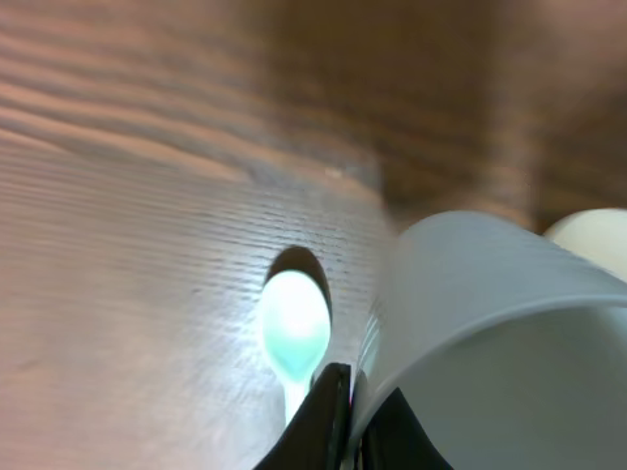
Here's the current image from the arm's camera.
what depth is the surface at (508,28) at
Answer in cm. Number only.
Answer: 17.5
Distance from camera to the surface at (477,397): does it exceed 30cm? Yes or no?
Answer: No.
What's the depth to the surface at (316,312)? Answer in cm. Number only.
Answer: 20.3
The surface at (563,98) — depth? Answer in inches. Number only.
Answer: 7.2
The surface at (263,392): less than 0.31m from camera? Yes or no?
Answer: Yes.
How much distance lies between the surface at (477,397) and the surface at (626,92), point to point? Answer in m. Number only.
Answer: 0.157
